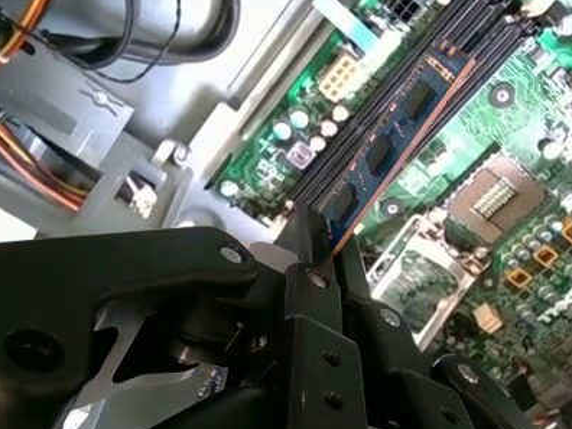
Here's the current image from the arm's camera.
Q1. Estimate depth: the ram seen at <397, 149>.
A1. The ram seen at <397, 149> sits about 13.9 centimeters away.

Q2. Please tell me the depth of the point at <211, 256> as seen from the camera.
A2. The point at <211, 256> sits about 10.9 centimeters away.

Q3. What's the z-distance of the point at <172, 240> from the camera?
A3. Approximately 10.6 centimeters.

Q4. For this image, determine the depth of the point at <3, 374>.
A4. Approximately 6.2 centimeters.

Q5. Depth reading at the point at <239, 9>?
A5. Approximately 26.3 centimeters.

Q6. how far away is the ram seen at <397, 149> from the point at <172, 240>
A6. Roughly 6.2 centimeters in a straight line.

